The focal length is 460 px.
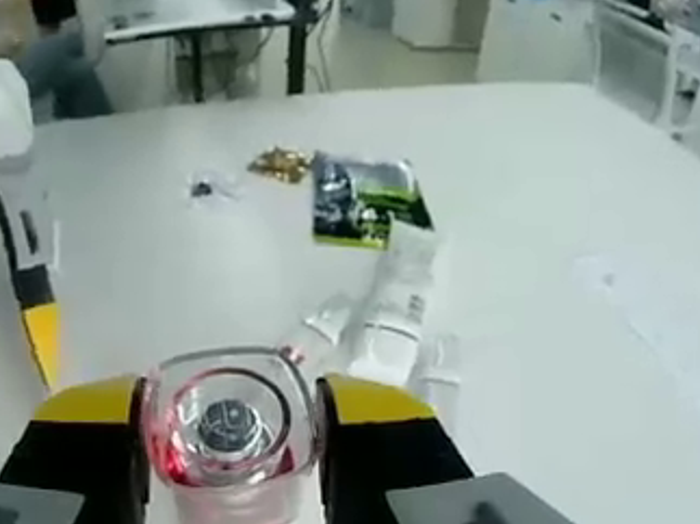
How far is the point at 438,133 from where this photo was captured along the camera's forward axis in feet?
2.04

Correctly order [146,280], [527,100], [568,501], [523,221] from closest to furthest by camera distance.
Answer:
[568,501] < [146,280] < [523,221] < [527,100]

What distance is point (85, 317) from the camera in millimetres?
301

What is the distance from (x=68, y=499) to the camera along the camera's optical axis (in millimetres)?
55

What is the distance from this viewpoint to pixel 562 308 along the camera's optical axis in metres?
0.39

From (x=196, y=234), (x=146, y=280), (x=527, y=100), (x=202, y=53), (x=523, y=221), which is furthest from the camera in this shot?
(x=202, y=53)

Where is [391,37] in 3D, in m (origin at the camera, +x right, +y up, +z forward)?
(0.440, 1.938, 3.727)

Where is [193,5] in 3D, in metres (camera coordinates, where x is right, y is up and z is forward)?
(-0.222, 0.384, 0.581)

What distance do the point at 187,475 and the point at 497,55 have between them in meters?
3.04

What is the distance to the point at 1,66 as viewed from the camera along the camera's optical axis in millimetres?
172

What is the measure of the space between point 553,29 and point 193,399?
269.3cm

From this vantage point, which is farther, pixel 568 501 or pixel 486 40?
pixel 486 40

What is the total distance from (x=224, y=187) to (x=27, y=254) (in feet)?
0.89

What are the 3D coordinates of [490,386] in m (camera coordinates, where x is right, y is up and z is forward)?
(0.105, -0.092, 0.317)

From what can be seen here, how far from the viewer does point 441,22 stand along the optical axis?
3.33 m

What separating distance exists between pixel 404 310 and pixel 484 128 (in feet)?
1.45

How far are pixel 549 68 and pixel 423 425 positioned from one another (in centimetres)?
266.7

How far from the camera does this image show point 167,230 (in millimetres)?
391

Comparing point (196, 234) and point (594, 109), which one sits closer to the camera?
point (196, 234)

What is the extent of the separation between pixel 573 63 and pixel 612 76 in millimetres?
532

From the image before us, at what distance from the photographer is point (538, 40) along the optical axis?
2279mm

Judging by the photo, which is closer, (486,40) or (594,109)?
(594,109)

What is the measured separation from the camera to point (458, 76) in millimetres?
3079
